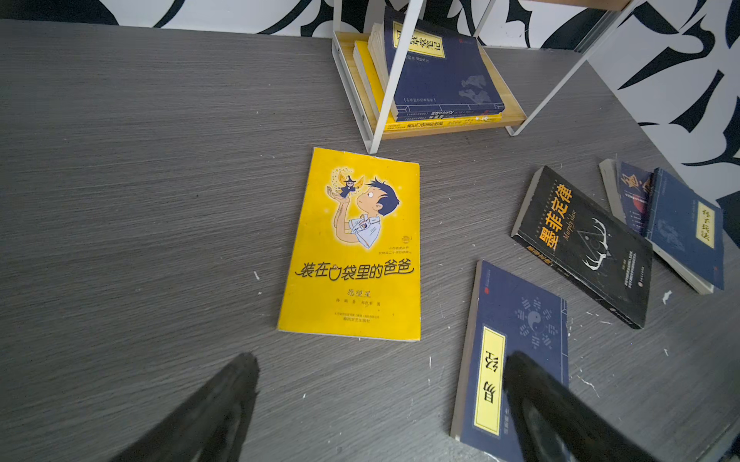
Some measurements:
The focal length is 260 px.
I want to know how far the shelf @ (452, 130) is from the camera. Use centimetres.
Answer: It's 40.2 centimetres away.
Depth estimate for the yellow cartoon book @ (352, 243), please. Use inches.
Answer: Depth: 11.9 inches.
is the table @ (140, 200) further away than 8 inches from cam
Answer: Yes
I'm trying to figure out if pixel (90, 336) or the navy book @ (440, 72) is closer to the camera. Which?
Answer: Looks like pixel (90, 336).
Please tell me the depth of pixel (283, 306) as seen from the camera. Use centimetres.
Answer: Estimated at 25.6 centimetres.
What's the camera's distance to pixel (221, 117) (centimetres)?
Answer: The depth is 34.2 centimetres.
